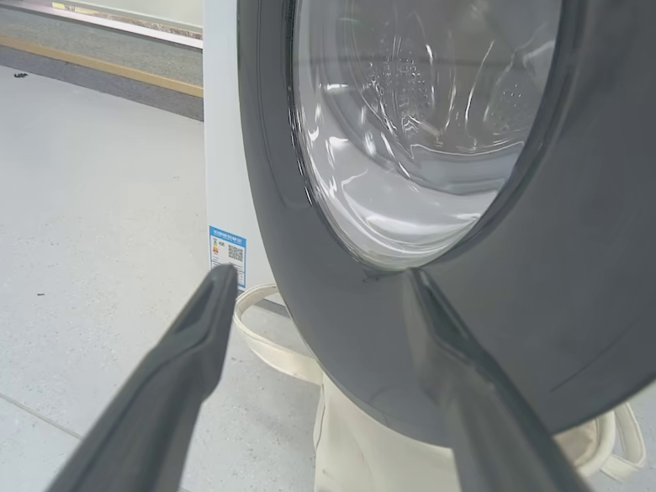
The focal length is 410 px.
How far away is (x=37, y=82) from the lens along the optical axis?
1.413 metres

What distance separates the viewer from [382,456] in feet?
1.261

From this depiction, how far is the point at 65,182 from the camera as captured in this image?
3.133 feet

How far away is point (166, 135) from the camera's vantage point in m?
1.215

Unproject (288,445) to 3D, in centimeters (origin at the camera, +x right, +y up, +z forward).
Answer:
(-5.1, -25.9, 54.3)

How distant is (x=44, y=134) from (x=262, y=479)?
1.113 m

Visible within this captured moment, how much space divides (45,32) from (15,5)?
0.346m

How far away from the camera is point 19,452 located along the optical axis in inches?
19.29

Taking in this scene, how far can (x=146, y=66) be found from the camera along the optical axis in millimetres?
1315

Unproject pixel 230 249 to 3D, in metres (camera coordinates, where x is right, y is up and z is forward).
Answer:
(-0.154, -0.006, 0.661)

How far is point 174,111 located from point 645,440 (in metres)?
1.447

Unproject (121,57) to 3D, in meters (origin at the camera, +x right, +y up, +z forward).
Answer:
(-0.684, 0.624, 1.342)

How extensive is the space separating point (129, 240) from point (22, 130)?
0.627 m

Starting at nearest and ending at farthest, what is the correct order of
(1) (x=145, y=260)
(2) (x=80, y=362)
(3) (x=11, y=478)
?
(3) (x=11, y=478)
(2) (x=80, y=362)
(1) (x=145, y=260)

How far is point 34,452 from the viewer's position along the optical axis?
494mm

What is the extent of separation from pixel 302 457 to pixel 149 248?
1.637 ft

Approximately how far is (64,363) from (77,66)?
1.192 meters

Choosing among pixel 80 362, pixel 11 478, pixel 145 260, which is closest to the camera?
pixel 11 478

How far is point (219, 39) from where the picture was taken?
47.8cm

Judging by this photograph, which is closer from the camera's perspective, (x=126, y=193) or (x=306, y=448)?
(x=306, y=448)

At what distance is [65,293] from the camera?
0.693 m

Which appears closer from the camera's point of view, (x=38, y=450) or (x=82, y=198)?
(x=38, y=450)

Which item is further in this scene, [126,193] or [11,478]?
[126,193]
